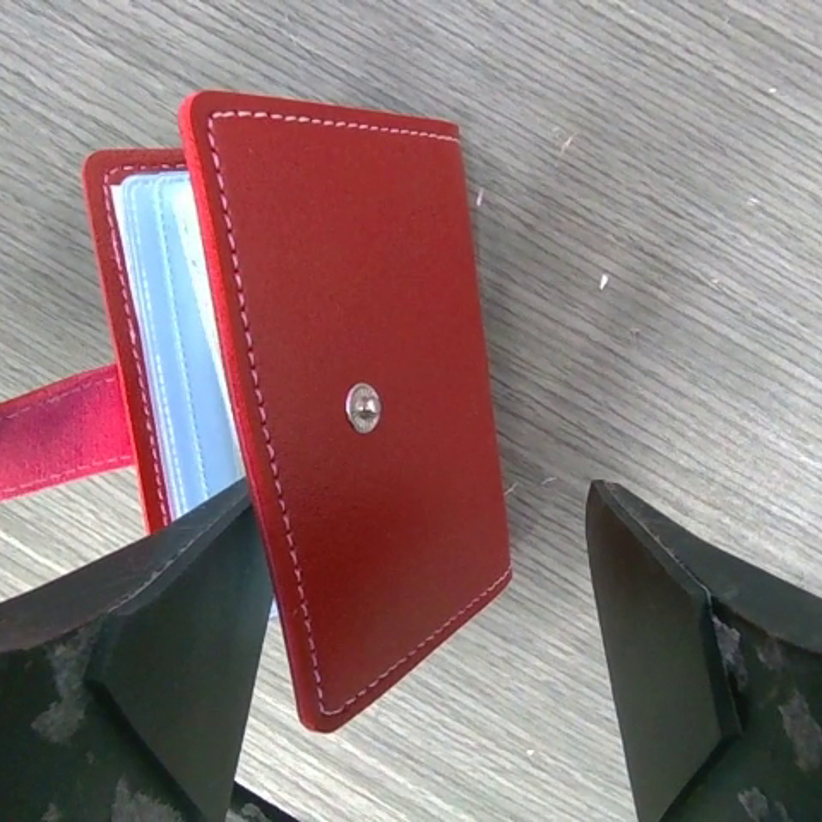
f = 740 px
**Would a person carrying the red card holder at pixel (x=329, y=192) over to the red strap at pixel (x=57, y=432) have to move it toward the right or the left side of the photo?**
Left.

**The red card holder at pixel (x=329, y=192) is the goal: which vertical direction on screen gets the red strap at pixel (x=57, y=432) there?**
Up.

